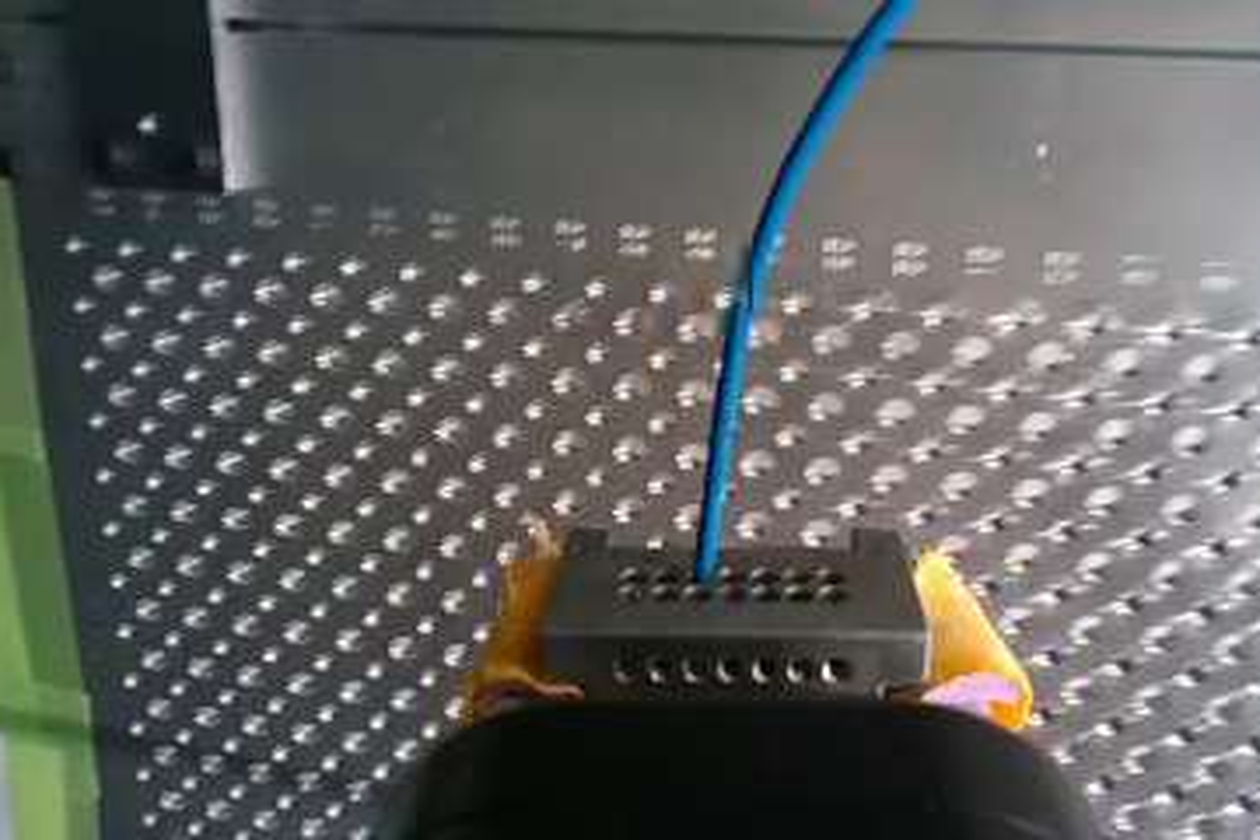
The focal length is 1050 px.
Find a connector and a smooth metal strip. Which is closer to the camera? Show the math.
Connector: at (733, 607), depth ≈ 11.4 cm
Smooth metal strip: at (1023, 120), depth ≈ 27.8 cm
Depths: 11.4 < 27.8
Answer: connector
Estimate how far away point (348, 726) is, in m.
0.378
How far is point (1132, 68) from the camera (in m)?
0.270
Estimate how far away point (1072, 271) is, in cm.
28.6
